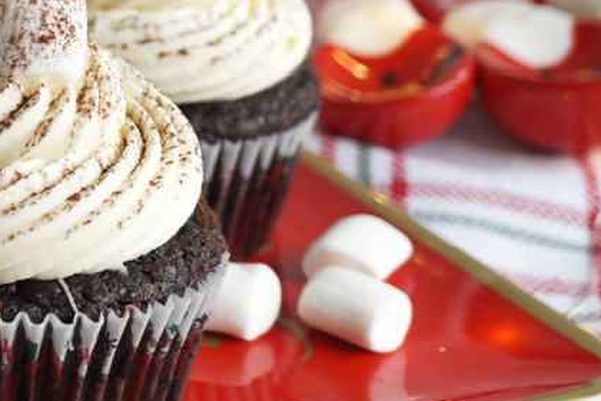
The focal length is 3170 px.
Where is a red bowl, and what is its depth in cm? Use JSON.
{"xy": [395, 90], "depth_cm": 70.2}
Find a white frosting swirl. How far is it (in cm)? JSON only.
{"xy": [13, 172], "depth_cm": 54.1}
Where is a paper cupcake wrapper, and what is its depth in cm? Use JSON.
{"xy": [6, 374], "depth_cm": 54.5}
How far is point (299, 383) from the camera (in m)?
0.584
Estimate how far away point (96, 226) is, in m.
0.544
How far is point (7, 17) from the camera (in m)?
0.552
